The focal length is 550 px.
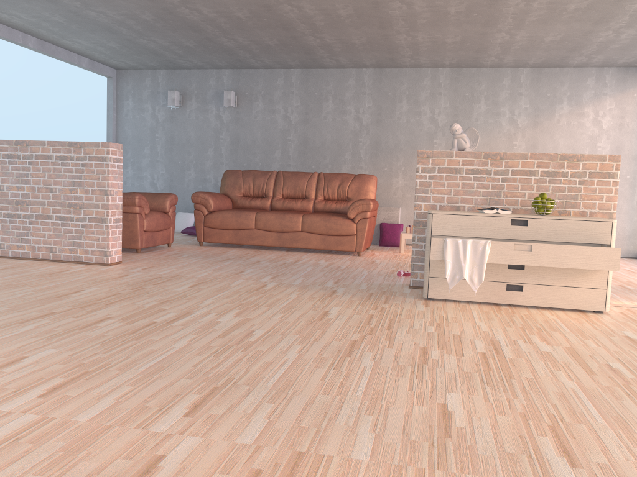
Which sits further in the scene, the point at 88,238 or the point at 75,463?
the point at 88,238

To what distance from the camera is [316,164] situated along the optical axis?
802cm

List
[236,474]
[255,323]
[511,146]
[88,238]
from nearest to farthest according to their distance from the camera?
1. [236,474]
2. [255,323]
3. [88,238]
4. [511,146]

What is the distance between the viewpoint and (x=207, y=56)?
7431 mm

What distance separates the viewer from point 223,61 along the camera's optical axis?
25.2ft

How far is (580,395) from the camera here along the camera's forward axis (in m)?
2.04

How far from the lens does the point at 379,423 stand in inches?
67.6

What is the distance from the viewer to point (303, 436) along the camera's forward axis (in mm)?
1609

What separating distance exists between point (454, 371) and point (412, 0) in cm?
386

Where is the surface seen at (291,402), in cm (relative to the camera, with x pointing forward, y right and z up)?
(186, -9, -55)

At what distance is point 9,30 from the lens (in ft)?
21.0

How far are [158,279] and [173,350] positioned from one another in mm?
1901

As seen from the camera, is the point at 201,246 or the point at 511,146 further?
the point at 511,146

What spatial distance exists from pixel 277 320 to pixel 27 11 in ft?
16.0

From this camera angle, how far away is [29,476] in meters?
1.33

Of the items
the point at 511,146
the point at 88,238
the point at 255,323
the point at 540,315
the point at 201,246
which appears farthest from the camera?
the point at 511,146

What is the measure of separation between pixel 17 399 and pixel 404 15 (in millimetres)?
4887

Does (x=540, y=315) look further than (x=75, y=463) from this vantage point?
Yes

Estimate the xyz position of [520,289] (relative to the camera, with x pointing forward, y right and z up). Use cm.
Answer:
(367, 135, -34)

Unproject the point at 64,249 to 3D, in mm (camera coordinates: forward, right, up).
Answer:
(4831, -2225, -101)

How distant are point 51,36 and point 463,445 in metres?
7.06

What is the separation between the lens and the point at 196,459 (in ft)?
4.74

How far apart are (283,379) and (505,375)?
2.97 feet
